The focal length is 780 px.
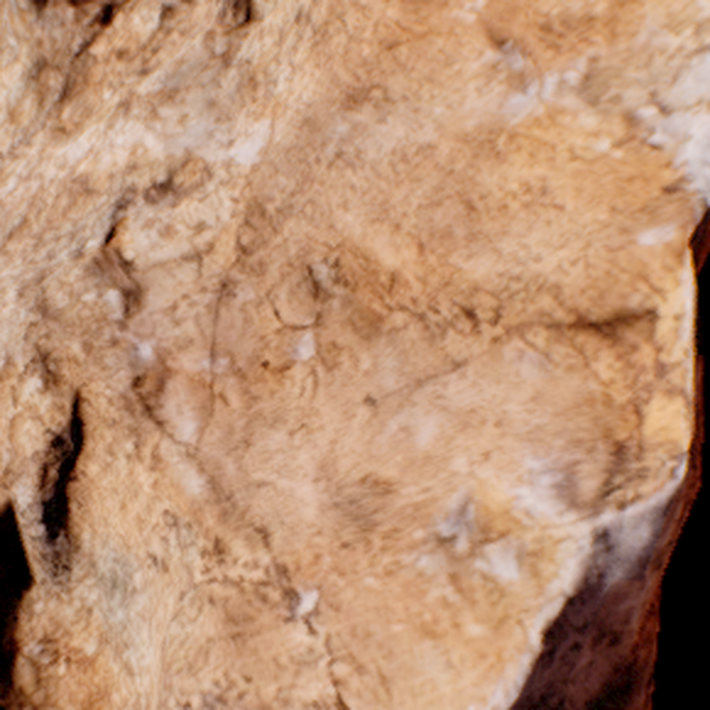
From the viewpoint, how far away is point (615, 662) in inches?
452

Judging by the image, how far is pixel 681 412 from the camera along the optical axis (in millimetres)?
12455

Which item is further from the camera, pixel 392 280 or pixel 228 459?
pixel 392 280

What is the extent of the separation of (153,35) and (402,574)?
21147mm

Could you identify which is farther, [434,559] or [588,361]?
[588,361]

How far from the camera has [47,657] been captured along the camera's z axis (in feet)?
49.3

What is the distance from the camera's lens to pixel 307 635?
37.4 feet

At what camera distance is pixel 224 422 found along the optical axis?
1544 centimetres

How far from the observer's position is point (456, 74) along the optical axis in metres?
17.8

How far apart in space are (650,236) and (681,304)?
51.8 inches

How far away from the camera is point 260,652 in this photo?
1140 centimetres

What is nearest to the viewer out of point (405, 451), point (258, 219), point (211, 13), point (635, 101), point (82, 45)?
point (405, 451)

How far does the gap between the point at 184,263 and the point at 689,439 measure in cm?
1123

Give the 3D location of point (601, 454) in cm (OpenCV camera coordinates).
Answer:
(366, 162, 1257)

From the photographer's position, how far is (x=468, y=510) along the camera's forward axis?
12205 mm

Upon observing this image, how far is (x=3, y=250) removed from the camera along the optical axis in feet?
72.8

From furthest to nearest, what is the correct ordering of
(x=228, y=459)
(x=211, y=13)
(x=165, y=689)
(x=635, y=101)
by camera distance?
(x=211, y=13) > (x=635, y=101) > (x=228, y=459) > (x=165, y=689)

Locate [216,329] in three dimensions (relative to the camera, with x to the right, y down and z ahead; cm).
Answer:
(-305, -48, 1705)

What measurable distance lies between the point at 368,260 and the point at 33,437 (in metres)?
8.11

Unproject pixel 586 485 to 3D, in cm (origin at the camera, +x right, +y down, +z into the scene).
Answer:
(338, 205, 1221)

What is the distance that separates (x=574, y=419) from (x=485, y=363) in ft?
7.07

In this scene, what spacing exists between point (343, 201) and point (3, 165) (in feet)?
50.1

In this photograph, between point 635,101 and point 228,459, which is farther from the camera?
point 635,101
